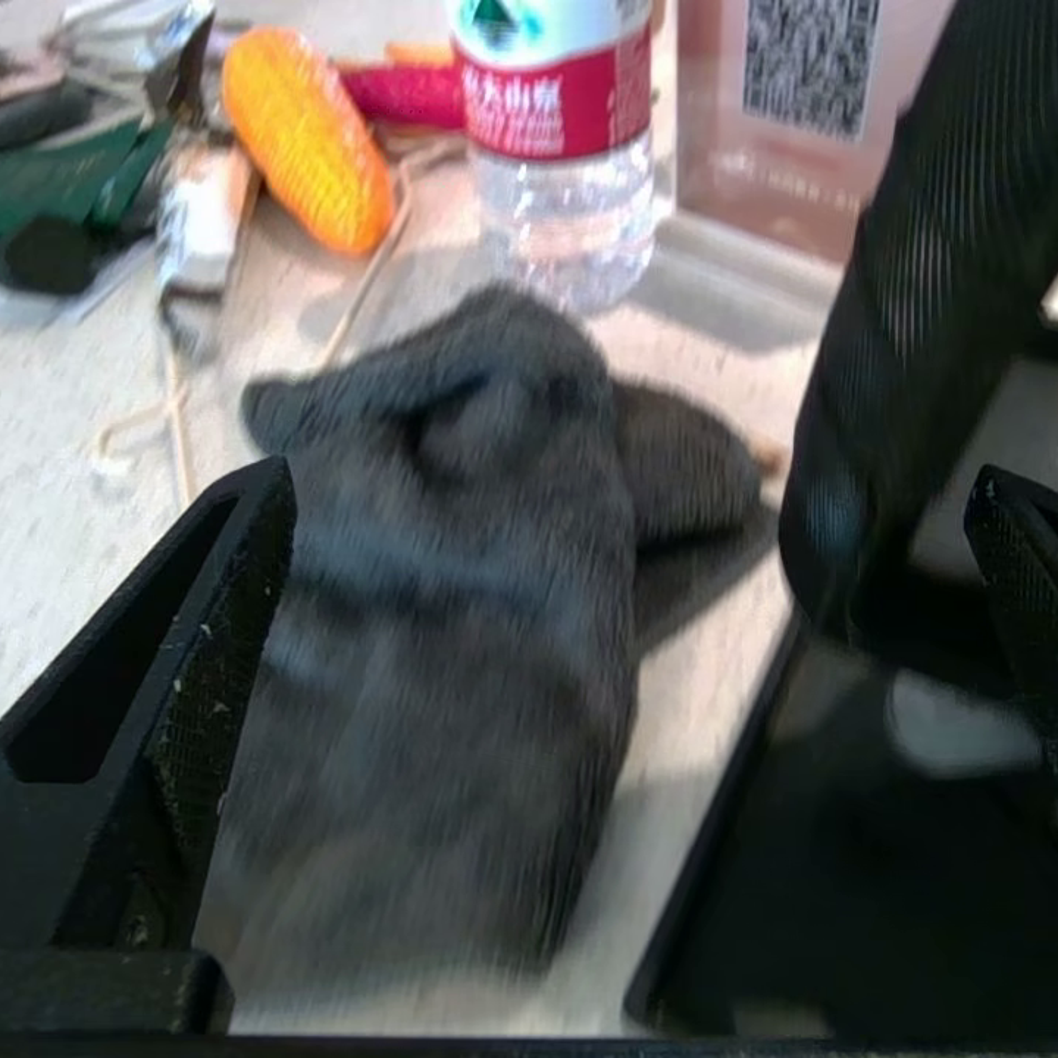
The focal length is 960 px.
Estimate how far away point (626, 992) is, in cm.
19.1
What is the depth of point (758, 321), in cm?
33.2
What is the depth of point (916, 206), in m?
0.12
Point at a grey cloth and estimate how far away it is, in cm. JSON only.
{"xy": [531, 509], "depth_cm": 22.8}
